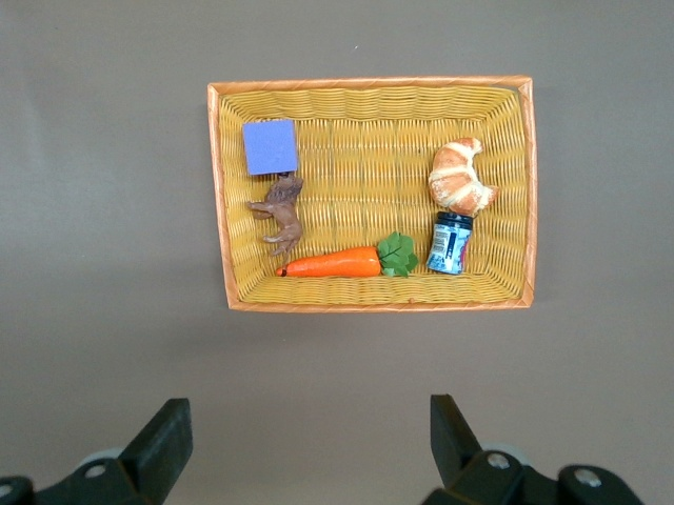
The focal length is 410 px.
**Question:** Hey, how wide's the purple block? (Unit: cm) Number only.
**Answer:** 6.0

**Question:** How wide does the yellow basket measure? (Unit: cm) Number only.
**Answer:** 39.3

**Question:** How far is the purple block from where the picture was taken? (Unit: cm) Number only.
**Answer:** 48.7

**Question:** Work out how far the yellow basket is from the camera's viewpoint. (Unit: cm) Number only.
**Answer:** 54.7

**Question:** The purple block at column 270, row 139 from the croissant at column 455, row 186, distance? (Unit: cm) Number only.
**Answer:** 23.6

